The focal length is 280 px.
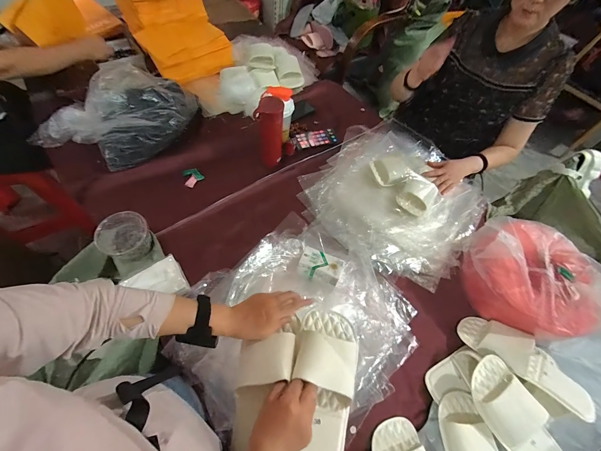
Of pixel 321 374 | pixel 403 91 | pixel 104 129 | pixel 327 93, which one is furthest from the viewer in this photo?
pixel 327 93

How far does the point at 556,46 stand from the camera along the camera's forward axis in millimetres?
751

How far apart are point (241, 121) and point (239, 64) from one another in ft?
0.931

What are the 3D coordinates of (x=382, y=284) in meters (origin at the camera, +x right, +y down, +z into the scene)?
(0.214, 0.154, 0.717)

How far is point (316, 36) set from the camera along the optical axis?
1.529m

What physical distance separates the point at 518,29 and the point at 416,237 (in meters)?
0.619

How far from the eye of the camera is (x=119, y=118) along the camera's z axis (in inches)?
29.65

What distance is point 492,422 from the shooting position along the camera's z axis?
0.545 metres

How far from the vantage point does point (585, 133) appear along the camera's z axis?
172.2 cm

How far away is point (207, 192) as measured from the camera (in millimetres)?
822

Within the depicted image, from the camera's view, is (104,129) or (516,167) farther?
(516,167)

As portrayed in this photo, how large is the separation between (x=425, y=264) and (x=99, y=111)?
3.243 feet

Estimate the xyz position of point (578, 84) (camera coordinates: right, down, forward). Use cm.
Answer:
(152.3, -77.5, 151.6)

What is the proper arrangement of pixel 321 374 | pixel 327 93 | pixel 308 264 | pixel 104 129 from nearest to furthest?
pixel 321 374, pixel 308 264, pixel 104 129, pixel 327 93

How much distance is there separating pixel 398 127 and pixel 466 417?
2.774 feet

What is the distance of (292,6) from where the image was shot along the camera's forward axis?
1.552 metres

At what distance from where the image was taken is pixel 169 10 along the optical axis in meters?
1.057

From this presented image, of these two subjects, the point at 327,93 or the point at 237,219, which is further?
the point at 327,93

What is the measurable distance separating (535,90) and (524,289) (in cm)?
60.2

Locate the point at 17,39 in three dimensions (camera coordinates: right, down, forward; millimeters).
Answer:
(-841, -551, 820)

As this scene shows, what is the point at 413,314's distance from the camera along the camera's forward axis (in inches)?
27.02

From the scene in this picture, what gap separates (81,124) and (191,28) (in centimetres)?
51.5
